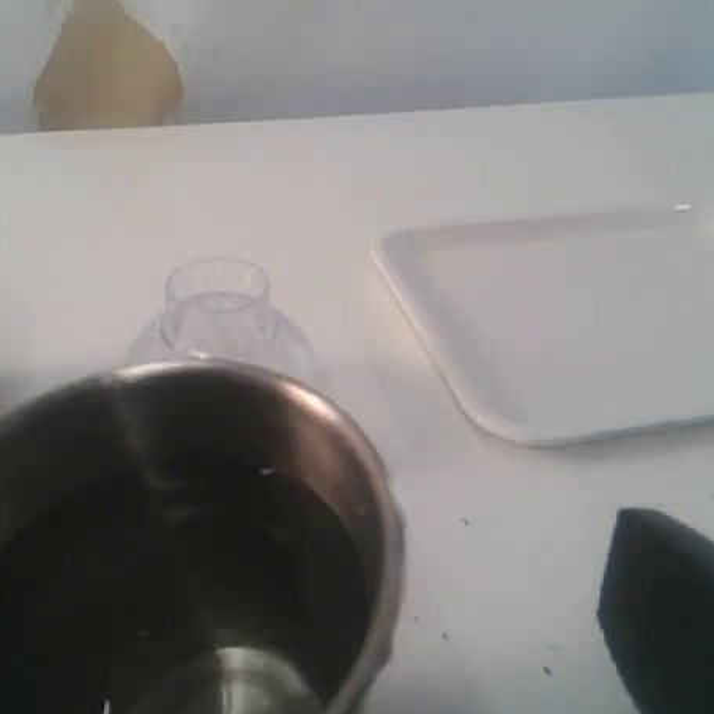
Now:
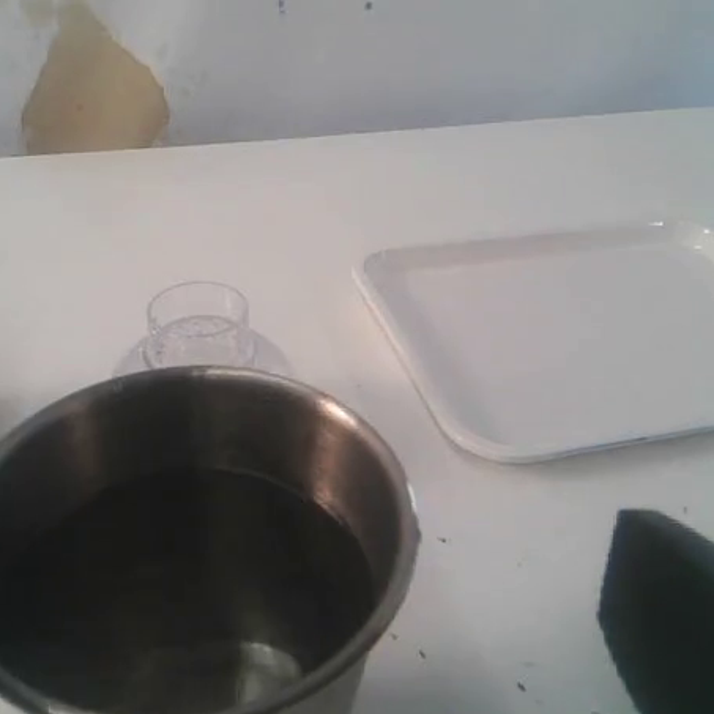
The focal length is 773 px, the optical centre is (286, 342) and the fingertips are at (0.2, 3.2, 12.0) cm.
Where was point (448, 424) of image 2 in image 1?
[469, 404]
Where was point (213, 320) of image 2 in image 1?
[233, 297]
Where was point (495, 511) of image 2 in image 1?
[516, 494]
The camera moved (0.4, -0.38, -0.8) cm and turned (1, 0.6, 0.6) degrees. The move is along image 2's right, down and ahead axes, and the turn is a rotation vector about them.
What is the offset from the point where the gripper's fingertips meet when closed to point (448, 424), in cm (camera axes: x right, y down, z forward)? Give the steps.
Match in image 1: (469, 404)
Lens distortion: small
Without the rotation = (469, 404) rotated by (-1, -0.6, -0.6) degrees = (461, 416)
Shift in x = 461 - 448 = 13 px
Pixels from centre = 461 - 286 = 175 px
Depth = (focal length · move right - pixels from centre · move ahead) / shift = (773 · 0.4 - 175 · (-0.8)) / 13 = (309.2 - (-140)) / 13 = 449.2 / 13 = 34.6 cm
Right of the camera = (x - centre x) · depth / focal length = (448 - 286) · 34.6 / 773 = 7.3 cm
Down from the camera = (y - centre y) · depth / focal length = (424 - 342) · 34.6 / 773 = 3.7 cm
From the fingertips = (right, down, depth) - fingertips = (7.3, 3.7, 34.6) - (0.2, 3.2, 12.0) = (7.1, 0.5, 22.6) cm
Would the fingertips close on that exact spot? no
